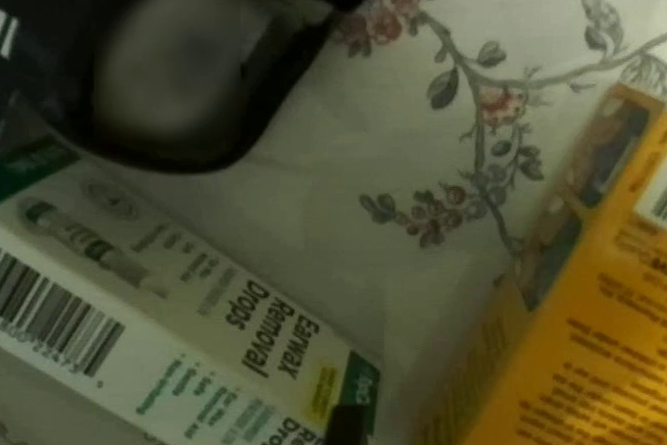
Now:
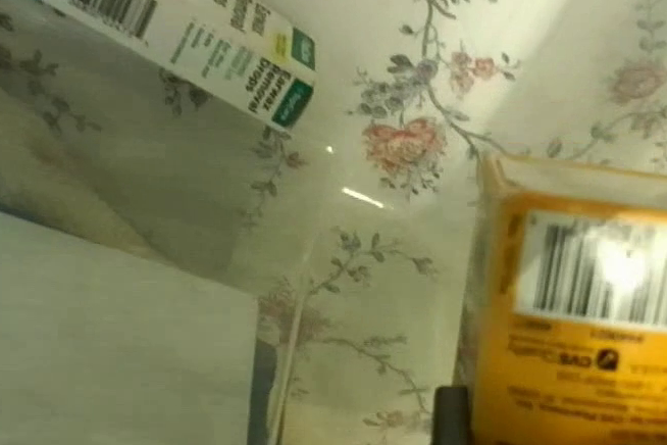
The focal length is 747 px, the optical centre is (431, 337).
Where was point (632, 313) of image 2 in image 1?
moved
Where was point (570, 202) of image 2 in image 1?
moved
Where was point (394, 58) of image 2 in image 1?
hidden
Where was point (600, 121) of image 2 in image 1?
out of view
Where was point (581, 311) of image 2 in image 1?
moved
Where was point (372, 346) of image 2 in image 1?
out of view
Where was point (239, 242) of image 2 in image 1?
out of view
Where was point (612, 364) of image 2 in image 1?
moved
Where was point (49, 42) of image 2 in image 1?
out of view
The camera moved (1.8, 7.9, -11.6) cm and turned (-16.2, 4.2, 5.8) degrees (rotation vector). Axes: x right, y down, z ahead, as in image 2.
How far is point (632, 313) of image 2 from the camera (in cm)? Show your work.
Match in image 1: it moved, so can't triangulate
Depth ≈ 12.6 cm
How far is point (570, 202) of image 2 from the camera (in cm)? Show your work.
Match in image 1: it moved, so can't triangulate
Depth ≈ 12.0 cm
